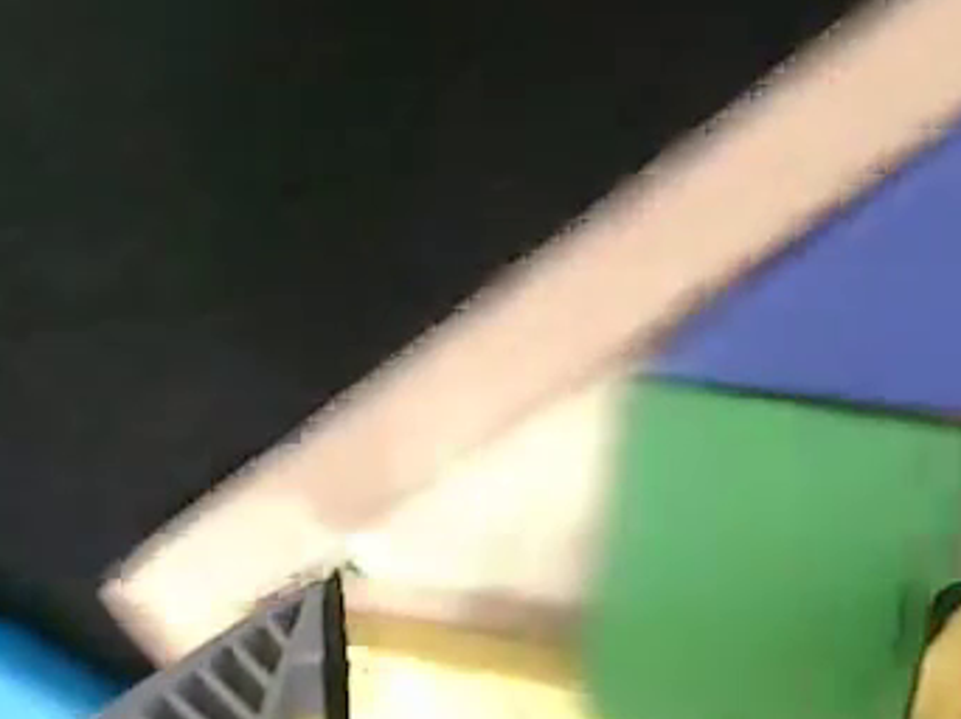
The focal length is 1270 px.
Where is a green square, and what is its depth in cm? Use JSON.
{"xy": [785, 568], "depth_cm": 13.1}
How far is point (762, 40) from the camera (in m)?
0.120
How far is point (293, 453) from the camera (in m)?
0.131
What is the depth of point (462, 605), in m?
0.138
